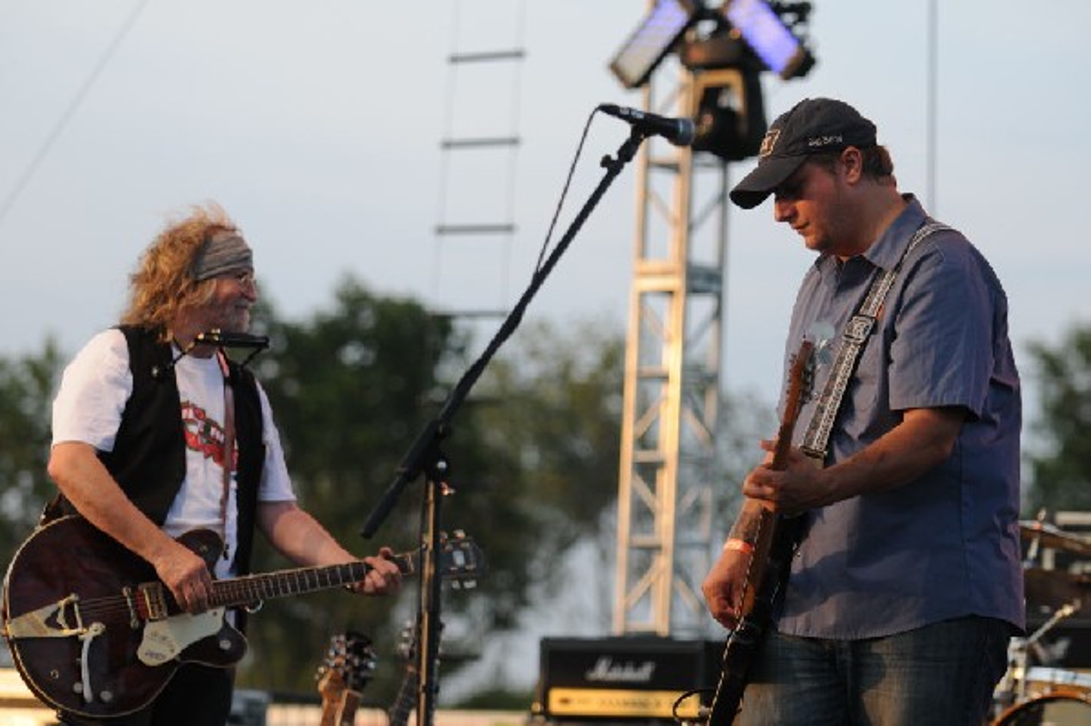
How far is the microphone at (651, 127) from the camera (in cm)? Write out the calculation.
Edge pixels: (596, 109), (695, 128)
Actual span across the view ≈ 25.7 cm
Span in the image = √((695 − 596)² + (128 − 109)²) = 101 px
Focal length ≈ 4390 px
Distance from the camera = focal length × actual span ÷ span in the image = 4390 × 25.7 ÷ 101 = 1117.1 cm
